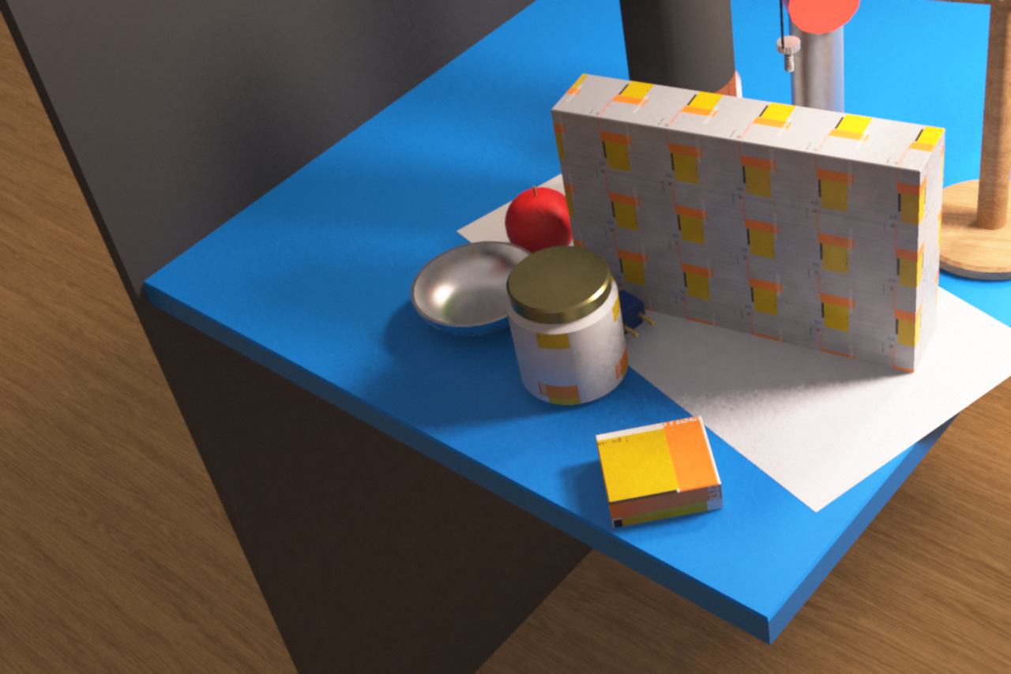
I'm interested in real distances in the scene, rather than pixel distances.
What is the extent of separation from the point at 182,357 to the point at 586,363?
51.0cm

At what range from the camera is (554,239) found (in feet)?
4.037

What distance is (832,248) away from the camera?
1.039m

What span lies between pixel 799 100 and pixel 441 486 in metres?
0.789

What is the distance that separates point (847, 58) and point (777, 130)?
0.456 meters

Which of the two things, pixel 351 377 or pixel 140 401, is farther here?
pixel 140 401

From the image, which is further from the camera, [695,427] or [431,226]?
[431,226]

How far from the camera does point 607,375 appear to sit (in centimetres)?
110.1

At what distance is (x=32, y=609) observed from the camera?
2.289m

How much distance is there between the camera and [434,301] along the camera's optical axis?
48.31 inches

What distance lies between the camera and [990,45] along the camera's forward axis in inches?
41.91

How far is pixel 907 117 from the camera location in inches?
52.47

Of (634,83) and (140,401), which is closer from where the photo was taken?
(634,83)

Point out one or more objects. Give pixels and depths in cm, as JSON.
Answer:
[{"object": "bolt", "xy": [788, 50], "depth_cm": 114.6}, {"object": "jar", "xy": [566, 325], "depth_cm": 105.9}]

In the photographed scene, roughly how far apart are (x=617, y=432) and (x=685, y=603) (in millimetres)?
1097

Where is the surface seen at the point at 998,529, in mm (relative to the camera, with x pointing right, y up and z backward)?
(734, -286, -2085)

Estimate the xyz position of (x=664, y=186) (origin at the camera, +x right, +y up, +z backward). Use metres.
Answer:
(0.123, 0.117, -1.084)

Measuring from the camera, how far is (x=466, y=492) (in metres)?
1.873
